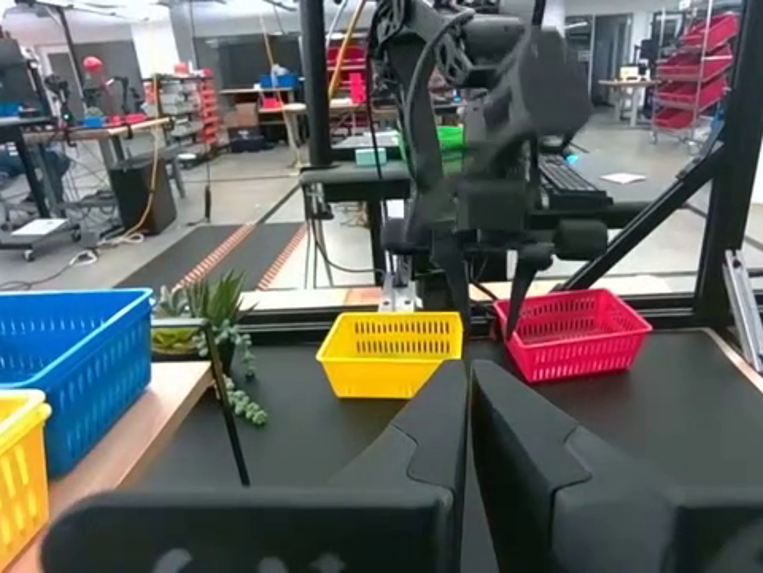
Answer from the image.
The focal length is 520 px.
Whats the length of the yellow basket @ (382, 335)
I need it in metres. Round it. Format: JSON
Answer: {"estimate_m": 0.17}
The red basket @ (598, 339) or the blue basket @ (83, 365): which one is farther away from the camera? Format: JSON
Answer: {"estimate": "red basket"}
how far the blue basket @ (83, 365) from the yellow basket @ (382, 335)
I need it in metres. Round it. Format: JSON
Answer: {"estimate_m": 0.40}
